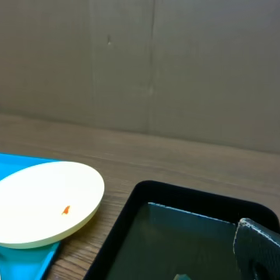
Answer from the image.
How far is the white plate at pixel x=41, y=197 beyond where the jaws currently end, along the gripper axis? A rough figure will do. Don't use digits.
twenty-four centimetres
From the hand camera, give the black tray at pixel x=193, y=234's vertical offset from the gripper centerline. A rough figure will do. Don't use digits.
eighteen centimetres down
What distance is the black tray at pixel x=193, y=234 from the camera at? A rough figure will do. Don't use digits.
thirty-three centimetres
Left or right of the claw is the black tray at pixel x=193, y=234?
right
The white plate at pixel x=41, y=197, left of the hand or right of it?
left
